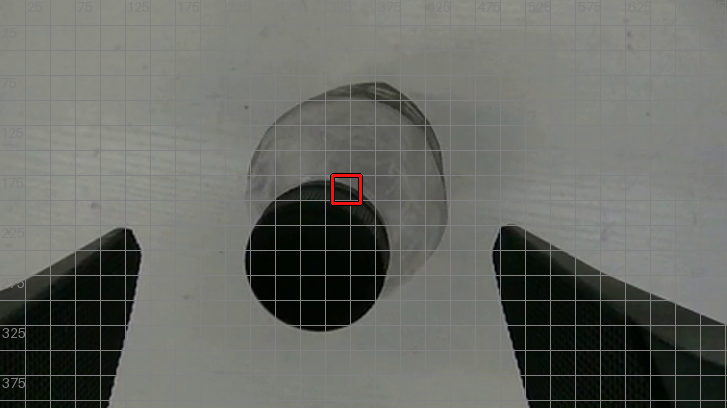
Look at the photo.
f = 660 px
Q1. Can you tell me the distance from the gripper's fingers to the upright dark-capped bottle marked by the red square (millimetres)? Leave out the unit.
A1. 12

